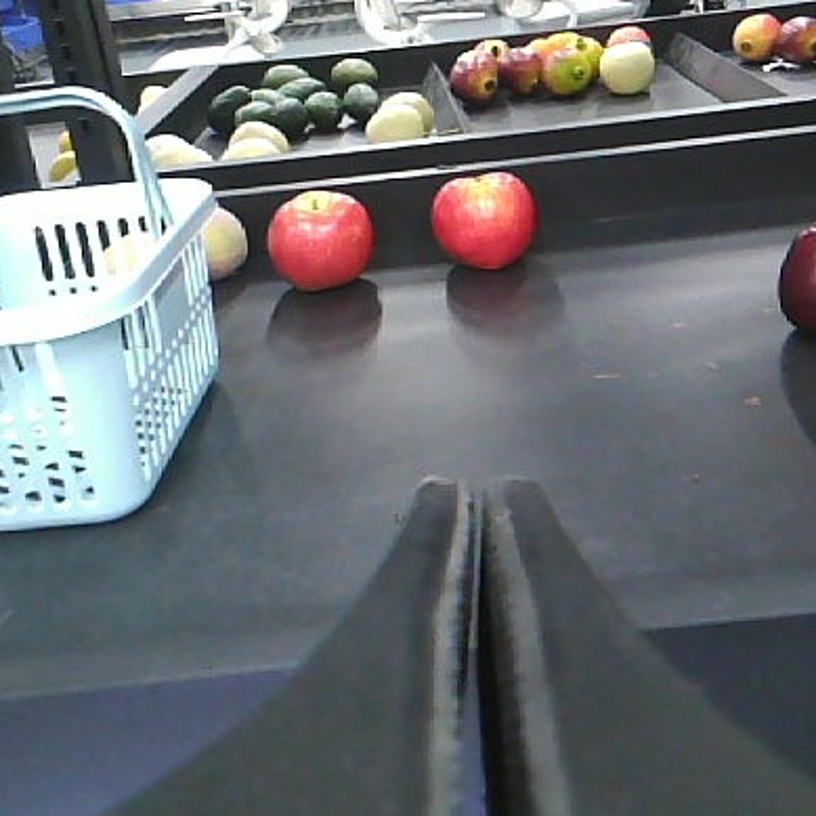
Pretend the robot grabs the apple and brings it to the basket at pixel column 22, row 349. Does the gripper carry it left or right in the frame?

left

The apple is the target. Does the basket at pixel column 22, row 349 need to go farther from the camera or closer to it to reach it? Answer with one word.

farther

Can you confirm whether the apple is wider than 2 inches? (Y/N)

Y

